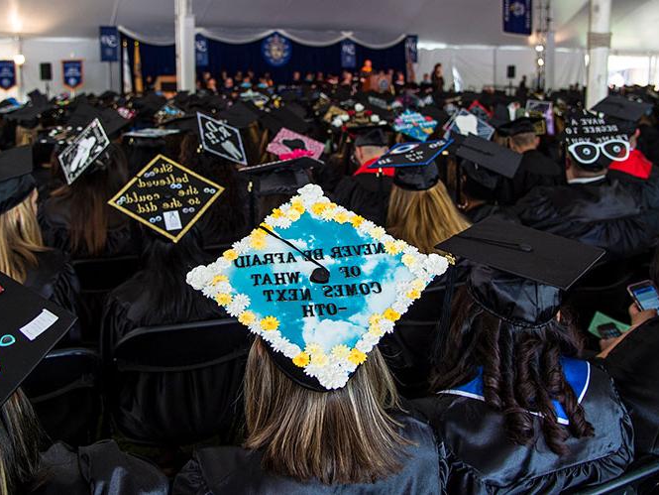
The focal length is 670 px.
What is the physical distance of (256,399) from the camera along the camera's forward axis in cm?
151

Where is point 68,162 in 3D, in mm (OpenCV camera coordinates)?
(-1594, -522, 4109)

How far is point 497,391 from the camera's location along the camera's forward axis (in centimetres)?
159

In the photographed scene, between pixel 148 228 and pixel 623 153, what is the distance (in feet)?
10.3

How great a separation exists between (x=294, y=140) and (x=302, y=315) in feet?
13.3

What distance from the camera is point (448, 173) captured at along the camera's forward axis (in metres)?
5.53

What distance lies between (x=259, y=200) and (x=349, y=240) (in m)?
2.03

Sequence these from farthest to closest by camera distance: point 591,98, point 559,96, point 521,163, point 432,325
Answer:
point 559,96 > point 591,98 > point 521,163 > point 432,325

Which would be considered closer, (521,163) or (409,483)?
(409,483)

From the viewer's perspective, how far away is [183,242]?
2.82 meters

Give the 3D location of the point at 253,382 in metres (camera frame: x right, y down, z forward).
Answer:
(-0.17, 0.30, 1.51)

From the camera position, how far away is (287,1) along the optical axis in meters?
22.3

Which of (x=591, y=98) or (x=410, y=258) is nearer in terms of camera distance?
(x=410, y=258)

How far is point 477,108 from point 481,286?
20.9 ft

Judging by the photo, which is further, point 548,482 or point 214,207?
point 214,207

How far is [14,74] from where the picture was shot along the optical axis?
21.2 meters

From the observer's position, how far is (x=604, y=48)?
9.61 meters

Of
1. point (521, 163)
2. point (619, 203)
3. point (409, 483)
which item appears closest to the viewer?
point (409, 483)

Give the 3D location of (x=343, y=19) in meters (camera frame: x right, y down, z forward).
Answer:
(0.52, -8.44, 24.68)

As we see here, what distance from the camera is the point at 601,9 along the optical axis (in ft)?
31.6

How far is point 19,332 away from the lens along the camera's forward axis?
1308 millimetres

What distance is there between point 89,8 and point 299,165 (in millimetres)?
19894

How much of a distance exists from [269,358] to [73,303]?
1.69 metres
